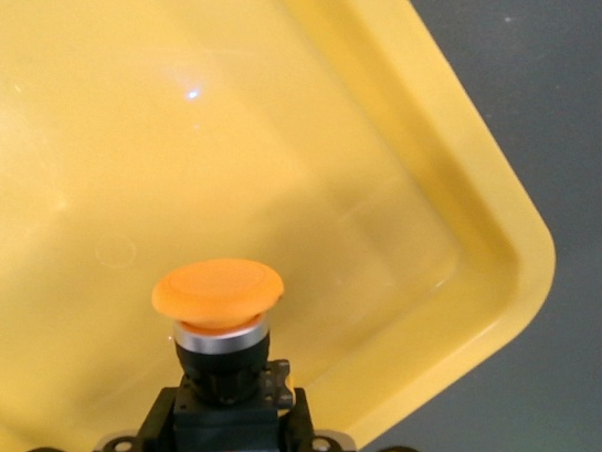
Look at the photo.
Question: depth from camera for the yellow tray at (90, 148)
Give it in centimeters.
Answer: It's roughly 15.8 cm from the lens.

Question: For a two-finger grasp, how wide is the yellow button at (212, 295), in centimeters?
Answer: 4.0 cm

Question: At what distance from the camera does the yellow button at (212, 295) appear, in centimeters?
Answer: The camera is 12.8 cm from the yellow button at (212, 295).

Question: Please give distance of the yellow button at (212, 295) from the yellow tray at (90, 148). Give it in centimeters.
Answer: 7.8 cm or so.

